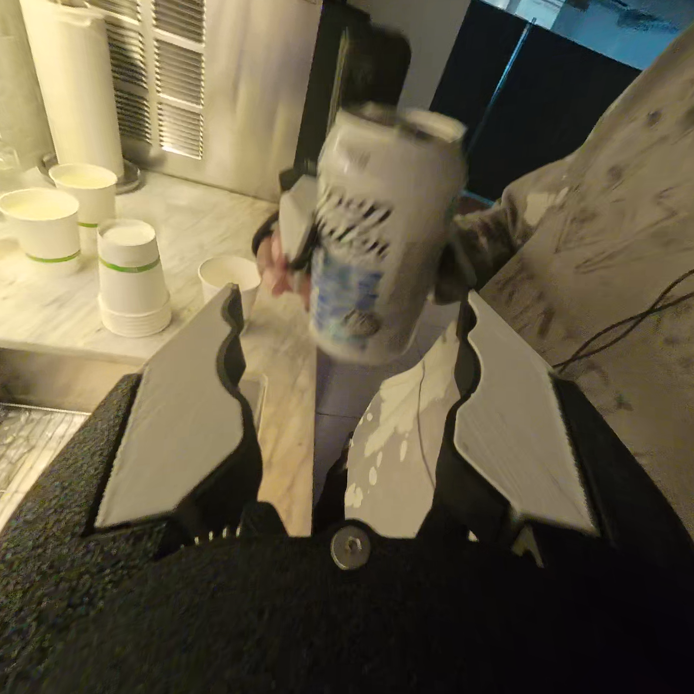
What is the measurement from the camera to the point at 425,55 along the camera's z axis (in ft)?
4.731

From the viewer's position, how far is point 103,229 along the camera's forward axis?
0.436 metres

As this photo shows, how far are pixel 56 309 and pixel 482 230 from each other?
58.1 cm

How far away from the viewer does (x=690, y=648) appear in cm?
4.8

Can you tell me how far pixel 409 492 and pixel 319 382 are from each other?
1366 millimetres

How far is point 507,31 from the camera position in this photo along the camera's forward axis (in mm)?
3276

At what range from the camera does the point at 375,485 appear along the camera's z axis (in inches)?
13.04

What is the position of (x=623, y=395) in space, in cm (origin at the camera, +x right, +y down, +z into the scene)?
(12.6, 2.1, 15.9)

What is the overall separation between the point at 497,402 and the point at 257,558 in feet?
0.194

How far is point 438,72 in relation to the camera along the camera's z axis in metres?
1.490

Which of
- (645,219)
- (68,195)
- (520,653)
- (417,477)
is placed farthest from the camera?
(68,195)

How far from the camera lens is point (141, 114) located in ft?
2.504

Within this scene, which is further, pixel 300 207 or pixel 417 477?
pixel 417 477

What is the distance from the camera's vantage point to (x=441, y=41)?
4.640 ft

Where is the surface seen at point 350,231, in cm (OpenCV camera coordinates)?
(0.2, -5.0, 14.6)

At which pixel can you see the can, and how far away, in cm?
(382, 240), 14.4 cm

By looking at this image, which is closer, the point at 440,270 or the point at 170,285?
the point at 440,270

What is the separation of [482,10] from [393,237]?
15.237ft
